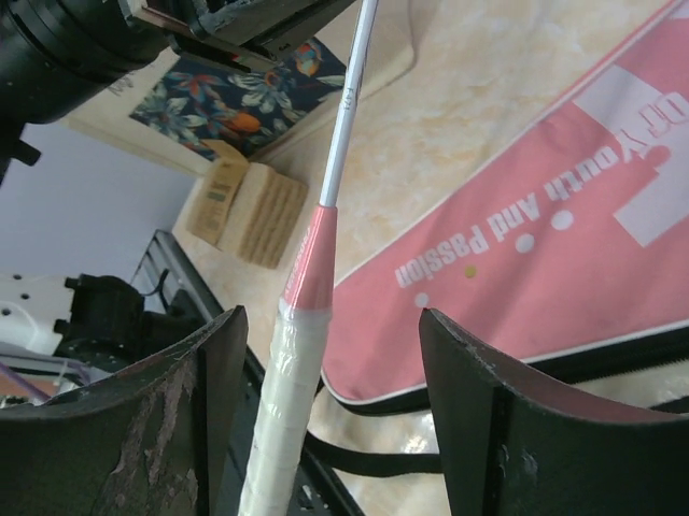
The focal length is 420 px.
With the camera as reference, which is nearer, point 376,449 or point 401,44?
point 376,449

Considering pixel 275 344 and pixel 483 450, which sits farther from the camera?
pixel 275 344

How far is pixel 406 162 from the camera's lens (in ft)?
1.17

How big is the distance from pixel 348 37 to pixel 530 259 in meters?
0.26

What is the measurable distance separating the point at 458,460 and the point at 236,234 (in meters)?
0.36

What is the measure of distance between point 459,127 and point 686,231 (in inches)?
6.94

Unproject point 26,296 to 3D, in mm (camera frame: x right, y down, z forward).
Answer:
(-292, 32, 383)

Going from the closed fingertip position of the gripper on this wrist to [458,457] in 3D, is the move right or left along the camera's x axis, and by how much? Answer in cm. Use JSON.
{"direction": "right", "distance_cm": 3.2}

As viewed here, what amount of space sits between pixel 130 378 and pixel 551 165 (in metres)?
0.25

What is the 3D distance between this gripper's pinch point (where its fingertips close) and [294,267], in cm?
4.0

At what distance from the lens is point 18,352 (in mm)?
685

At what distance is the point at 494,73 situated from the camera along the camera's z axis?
1.041 ft

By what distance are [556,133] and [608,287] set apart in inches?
4.02

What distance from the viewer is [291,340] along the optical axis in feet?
0.60

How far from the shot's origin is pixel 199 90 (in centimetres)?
42.5

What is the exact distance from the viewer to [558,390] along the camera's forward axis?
0.08 m

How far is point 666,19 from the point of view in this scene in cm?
22.7

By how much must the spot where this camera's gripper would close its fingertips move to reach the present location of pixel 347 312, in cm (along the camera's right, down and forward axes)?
(0.6, 1.9, 17.7)

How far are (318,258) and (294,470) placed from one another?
111 mm

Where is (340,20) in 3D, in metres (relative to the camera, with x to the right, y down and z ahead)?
(-0.003, -0.209, 0.364)

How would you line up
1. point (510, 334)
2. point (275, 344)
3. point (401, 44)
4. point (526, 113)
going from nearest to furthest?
point (275, 344) < point (510, 334) < point (526, 113) < point (401, 44)

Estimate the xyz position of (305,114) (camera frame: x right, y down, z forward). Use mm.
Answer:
(-42, -159, 454)

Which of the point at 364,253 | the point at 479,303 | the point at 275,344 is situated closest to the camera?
the point at 275,344

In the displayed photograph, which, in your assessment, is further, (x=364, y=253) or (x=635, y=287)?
(x=364, y=253)

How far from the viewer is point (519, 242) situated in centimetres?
25.2

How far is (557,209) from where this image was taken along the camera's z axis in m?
0.24

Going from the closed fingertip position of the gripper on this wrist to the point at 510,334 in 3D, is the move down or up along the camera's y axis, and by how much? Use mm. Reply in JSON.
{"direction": "down", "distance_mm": 21}
